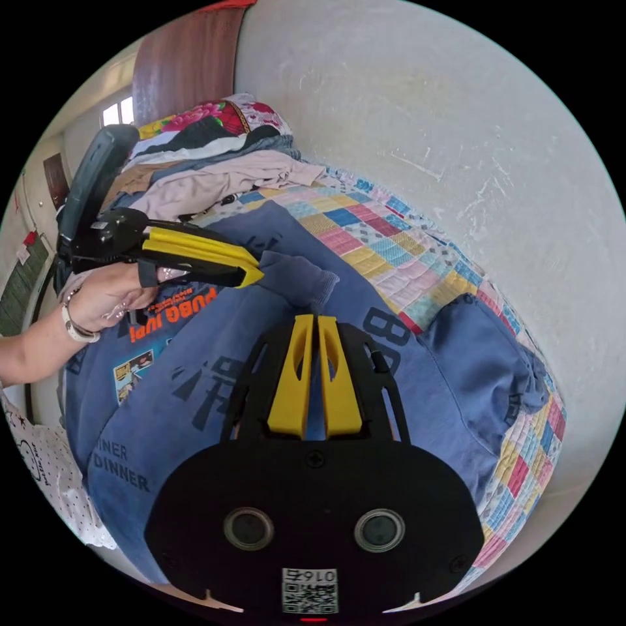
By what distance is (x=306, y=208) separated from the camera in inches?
14.83

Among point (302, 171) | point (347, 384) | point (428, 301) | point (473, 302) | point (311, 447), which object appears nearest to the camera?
point (311, 447)

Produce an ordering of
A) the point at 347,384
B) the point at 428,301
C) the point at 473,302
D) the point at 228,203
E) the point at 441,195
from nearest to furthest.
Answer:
the point at 347,384 → the point at 473,302 → the point at 428,301 → the point at 441,195 → the point at 228,203

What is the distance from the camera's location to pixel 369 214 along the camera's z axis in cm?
38.8

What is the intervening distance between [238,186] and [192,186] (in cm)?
12.3

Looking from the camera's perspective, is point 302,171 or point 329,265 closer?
point 329,265

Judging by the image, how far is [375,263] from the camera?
0.973 ft

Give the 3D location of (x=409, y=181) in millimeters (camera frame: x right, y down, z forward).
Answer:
(245, -351, 360)

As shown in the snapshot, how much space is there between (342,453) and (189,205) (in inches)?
19.75

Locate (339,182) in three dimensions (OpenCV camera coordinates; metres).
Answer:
(0.078, -0.427, 0.489)

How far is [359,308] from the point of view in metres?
0.23

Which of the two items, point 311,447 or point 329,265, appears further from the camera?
point 329,265

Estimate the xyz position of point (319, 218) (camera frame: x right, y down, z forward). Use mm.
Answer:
(11, -209, 357)

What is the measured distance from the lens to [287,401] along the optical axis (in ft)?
0.22

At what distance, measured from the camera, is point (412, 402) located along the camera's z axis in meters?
0.17

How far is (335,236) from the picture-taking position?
0.33 m

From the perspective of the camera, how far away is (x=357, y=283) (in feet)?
0.82

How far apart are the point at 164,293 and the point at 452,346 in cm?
40.0

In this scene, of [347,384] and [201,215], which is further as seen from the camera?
[201,215]

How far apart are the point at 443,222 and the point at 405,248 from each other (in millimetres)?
166

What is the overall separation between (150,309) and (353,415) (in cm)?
29.2

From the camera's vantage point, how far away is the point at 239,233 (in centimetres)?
29.9
